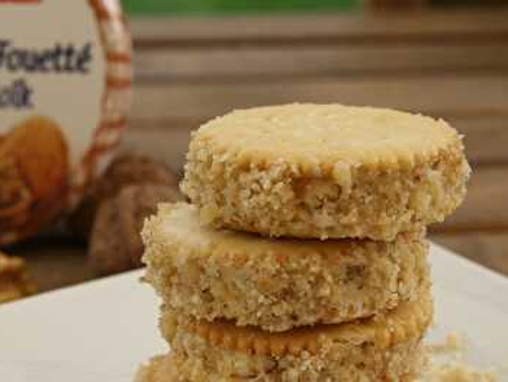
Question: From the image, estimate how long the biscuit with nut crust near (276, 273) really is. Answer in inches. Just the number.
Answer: 2

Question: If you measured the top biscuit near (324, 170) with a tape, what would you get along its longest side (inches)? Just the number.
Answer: 2

